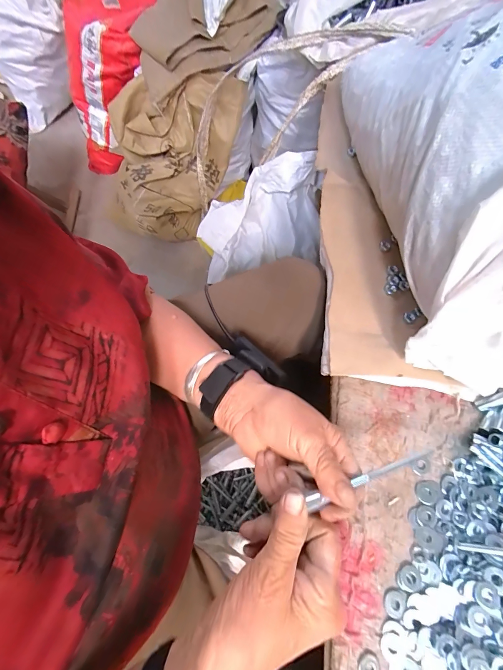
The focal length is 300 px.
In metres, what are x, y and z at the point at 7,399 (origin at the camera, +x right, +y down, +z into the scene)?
(-0.142, 0.038, 0.174)

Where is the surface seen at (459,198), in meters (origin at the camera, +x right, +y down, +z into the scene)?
(0.172, -0.113, 0.248)

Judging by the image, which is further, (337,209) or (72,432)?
(337,209)

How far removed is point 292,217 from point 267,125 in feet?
1.197

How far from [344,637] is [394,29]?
0.826m

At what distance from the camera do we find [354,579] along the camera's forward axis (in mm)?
259

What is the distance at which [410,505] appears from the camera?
290mm

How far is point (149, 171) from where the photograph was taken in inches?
33.14

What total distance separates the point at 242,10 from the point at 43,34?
672mm

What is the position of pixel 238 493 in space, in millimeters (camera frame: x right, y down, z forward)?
(-27, 341, 644)

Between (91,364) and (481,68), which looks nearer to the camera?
(91,364)

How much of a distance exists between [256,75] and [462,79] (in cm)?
65.8

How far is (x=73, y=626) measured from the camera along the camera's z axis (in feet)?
0.545

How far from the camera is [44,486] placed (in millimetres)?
189

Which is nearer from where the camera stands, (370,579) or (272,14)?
(370,579)

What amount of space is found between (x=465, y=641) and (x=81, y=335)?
385mm

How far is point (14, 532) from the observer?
166 millimetres

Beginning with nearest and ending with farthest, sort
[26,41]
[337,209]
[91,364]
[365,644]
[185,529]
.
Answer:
[91,364] → [365,644] → [185,529] → [337,209] → [26,41]

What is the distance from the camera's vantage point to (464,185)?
24.9cm

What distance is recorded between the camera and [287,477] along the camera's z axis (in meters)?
0.237

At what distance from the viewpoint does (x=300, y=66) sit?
0.661m

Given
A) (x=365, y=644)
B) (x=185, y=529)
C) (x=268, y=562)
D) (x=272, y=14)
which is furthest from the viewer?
(x=272, y=14)

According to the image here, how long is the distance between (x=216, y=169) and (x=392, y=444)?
2.674ft
